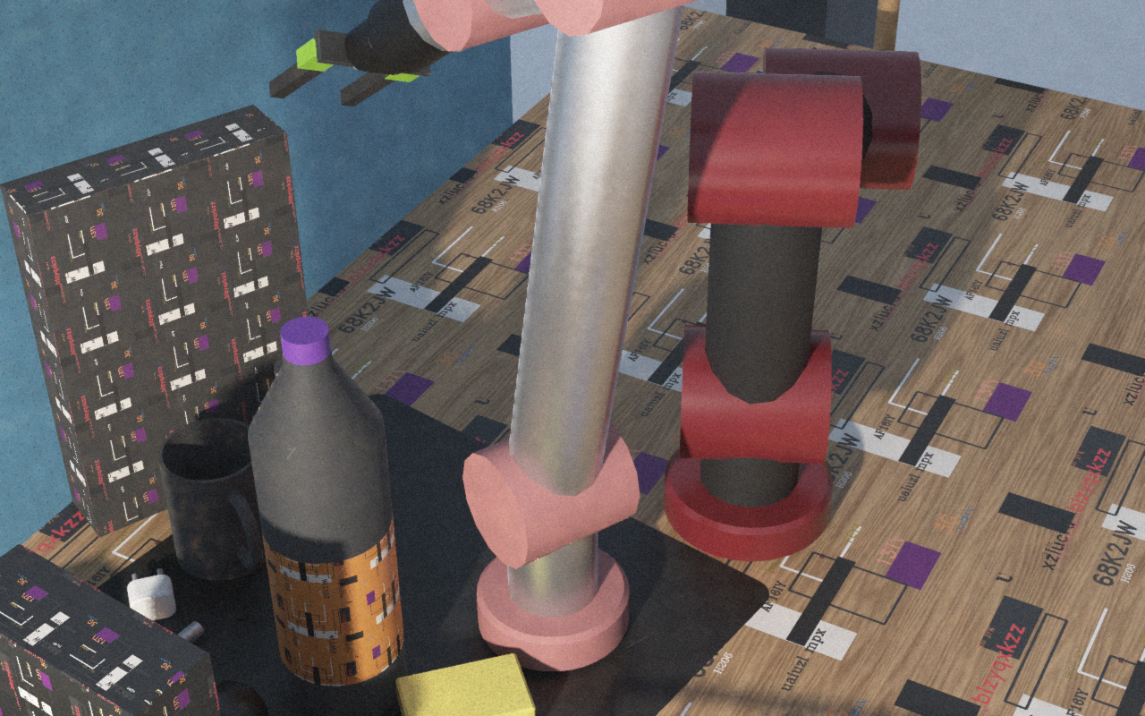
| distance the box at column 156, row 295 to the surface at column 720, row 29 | 1.00 m |
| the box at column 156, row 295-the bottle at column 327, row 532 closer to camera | The bottle |
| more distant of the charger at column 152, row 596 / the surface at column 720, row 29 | The surface at column 720, row 29 |
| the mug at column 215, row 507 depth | 1.34 m |
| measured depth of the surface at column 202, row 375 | 1.41 m |
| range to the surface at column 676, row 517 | 1.41 m |
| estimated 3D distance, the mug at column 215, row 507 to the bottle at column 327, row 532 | 0.21 m |
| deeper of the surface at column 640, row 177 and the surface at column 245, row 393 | The surface at column 245, row 393 |
